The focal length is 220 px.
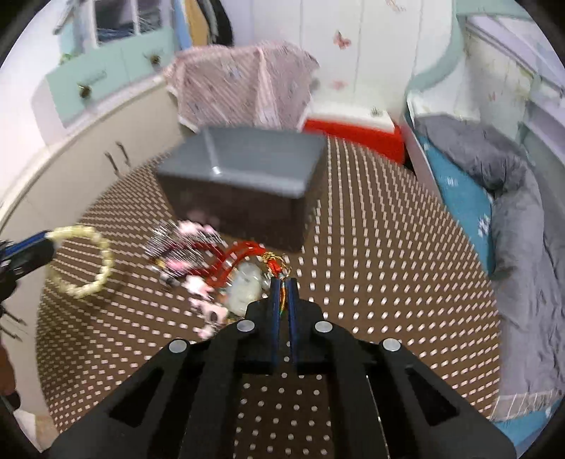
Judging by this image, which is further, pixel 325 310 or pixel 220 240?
pixel 220 240

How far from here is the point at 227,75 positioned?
745mm

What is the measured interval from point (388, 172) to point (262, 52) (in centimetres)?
77.5

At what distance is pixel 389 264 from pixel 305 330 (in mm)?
130

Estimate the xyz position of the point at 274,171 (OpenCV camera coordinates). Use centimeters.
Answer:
(-0.5, -4.3, 15.5)

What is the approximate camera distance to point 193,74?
0.760 metres

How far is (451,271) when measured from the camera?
6.52 inches

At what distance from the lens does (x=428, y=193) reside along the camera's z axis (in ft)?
0.772

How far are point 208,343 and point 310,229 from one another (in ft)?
0.495

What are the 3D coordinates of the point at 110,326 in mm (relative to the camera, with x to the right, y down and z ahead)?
(-157, 88, 139)

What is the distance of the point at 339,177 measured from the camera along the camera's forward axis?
255 millimetres

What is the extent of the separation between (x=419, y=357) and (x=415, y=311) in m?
0.040

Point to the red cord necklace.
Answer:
(249, 247)

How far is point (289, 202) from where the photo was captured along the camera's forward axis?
5.77 inches

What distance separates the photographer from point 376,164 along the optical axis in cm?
27.1

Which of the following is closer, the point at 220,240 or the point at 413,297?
the point at 413,297

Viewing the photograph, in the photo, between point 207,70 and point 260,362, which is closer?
point 260,362

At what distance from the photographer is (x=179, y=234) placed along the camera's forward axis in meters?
0.205
